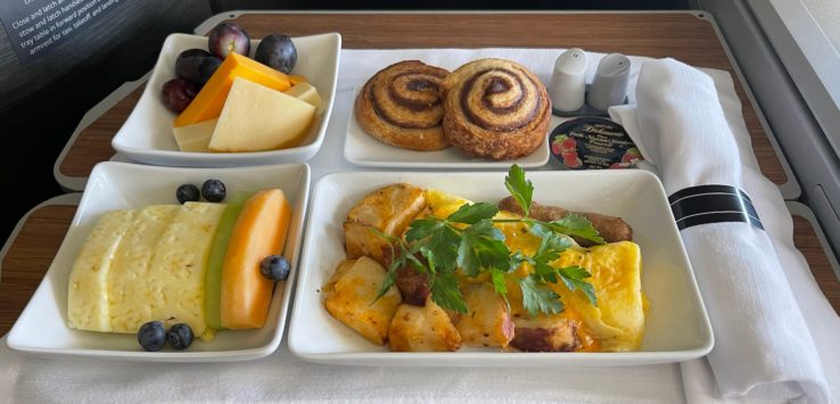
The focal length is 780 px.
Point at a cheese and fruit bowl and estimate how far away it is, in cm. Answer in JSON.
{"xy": [235, 100], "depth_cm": 43.8}
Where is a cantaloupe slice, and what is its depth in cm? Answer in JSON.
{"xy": [248, 257], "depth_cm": 35.8}
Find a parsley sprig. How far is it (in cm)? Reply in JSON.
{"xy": [491, 253], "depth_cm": 34.4}
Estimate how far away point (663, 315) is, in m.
0.352
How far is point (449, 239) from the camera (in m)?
0.349
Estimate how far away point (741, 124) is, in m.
0.469
